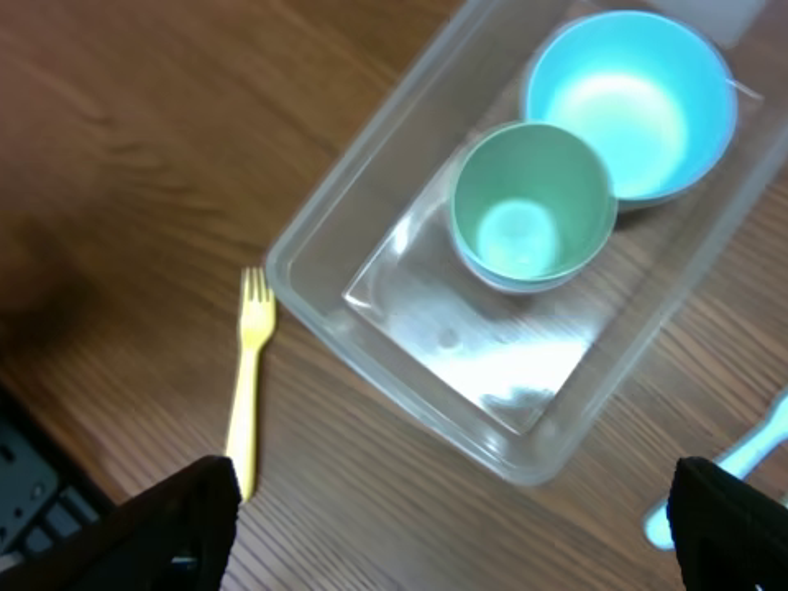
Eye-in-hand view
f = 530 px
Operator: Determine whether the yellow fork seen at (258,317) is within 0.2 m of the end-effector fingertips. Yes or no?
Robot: no
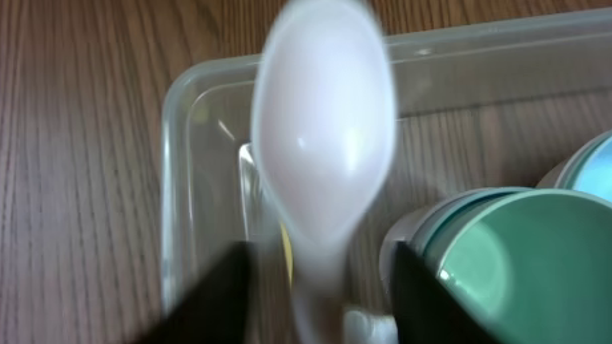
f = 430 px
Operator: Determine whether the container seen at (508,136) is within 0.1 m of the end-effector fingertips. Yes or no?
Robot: no
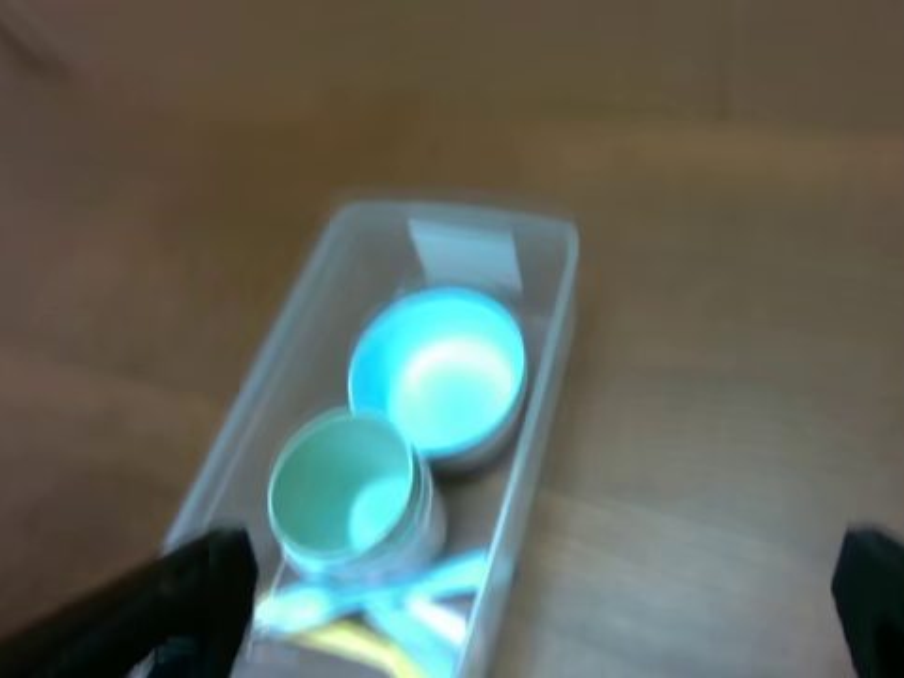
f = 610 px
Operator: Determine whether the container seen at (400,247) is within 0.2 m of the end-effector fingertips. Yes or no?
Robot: no
